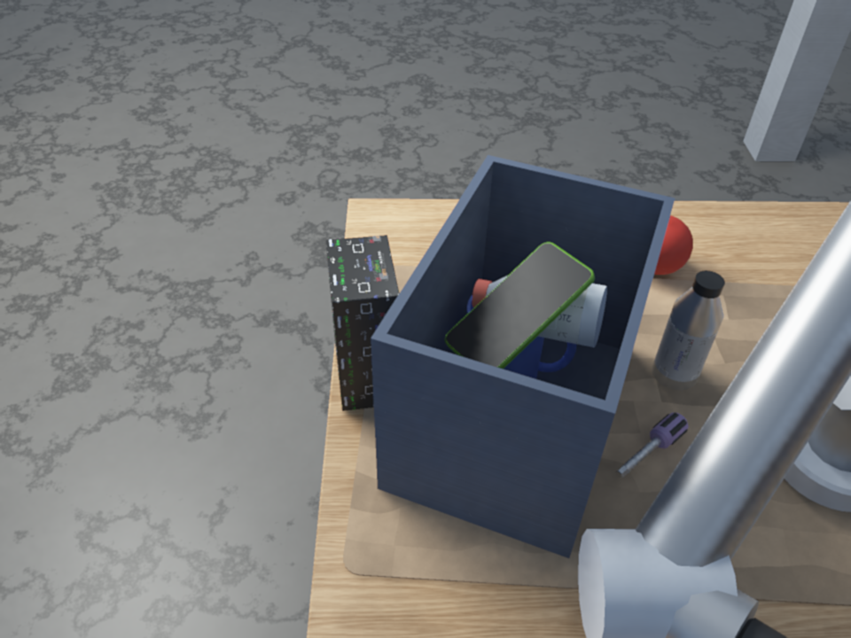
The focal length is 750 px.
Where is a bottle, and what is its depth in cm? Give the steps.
Location: (690, 332)
Endpoints: (668, 320), (715, 339)
Size in pixels = √((715 - 668)² + (339 - 320)²) = 51 px
Physical size ≈ 5.2 cm
Distance = focal length · physical size / size in pixels = 750 · 5.2 / 51 = 76.5 cm
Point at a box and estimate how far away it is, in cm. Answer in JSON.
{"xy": [359, 309], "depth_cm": 72.9}
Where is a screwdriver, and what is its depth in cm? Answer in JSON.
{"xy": [659, 439], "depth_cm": 79.3}
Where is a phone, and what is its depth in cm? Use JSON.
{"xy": [520, 307], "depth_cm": 70.9}
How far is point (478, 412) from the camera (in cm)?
61.9
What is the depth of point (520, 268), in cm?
73.3
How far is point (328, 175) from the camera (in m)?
2.383
